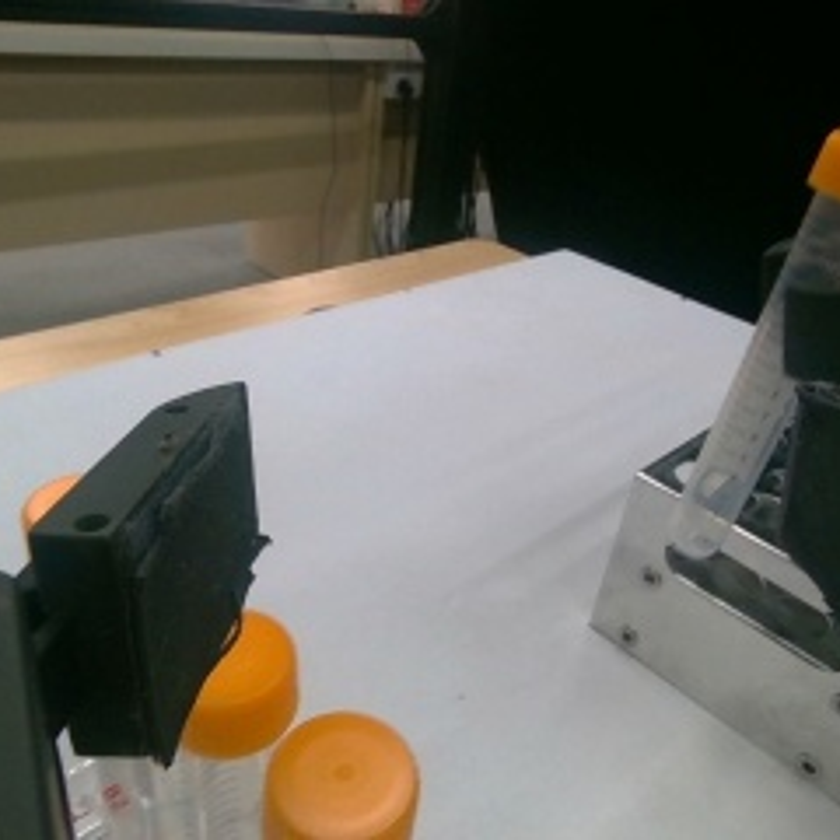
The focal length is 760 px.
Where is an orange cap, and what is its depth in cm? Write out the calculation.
Position in the image: (341, 771)
Edge pixels: (267, 775), (418, 775)
Apparent span = 418 - 267 = 151 px
Actual span: about 2.0 cm
Depth = focal length * actual span / apparent span = 760 * 2.0 / 151 = 10.1 cm
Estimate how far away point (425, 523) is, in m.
0.336
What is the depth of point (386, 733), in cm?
10.6
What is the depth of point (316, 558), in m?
0.309
